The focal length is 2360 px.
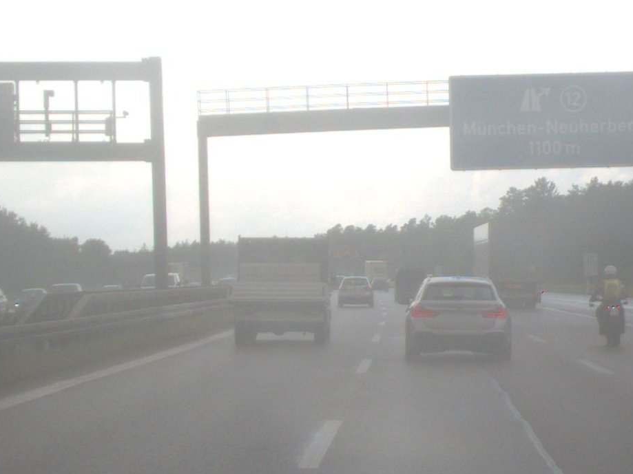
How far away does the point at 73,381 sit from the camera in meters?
32.2

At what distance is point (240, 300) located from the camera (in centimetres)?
4882

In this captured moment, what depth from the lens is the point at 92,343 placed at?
40349mm

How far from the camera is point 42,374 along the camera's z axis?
33.5 metres

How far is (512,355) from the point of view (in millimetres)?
38965

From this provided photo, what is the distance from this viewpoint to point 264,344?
49.0 meters

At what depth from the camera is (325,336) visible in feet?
161
